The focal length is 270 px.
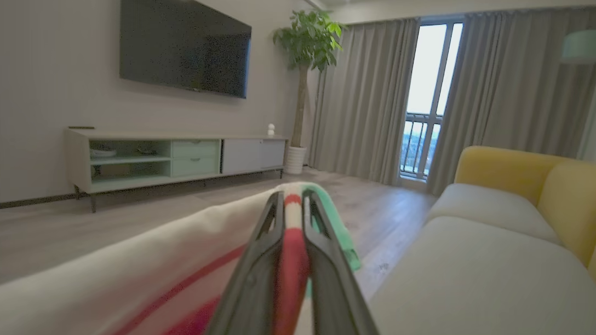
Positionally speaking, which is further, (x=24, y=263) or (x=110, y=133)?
(x=110, y=133)

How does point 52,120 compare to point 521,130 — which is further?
point 521,130

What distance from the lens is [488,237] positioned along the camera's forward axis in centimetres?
102.7

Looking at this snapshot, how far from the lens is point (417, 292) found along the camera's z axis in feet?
2.06

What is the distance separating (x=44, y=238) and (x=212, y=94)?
68.28 inches

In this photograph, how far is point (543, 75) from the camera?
8.522 ft

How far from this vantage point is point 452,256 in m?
0.83

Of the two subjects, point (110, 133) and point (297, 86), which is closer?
point (110, 133)

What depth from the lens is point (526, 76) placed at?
8.768 ft

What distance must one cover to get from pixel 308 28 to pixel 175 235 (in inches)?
125.77

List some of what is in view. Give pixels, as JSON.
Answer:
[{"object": "garment", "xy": [290, 255]}]

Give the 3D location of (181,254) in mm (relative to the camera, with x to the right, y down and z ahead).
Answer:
(-54, 41, 123)

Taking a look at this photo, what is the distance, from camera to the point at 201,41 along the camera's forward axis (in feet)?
7.52

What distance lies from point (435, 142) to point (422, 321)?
3.15 meters

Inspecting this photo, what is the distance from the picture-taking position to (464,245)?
36.35 inches

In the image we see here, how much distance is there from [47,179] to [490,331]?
7.717 ft

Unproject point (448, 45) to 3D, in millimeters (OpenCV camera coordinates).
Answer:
(1737, -1404, 3166)

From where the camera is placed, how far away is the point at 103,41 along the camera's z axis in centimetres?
180.2
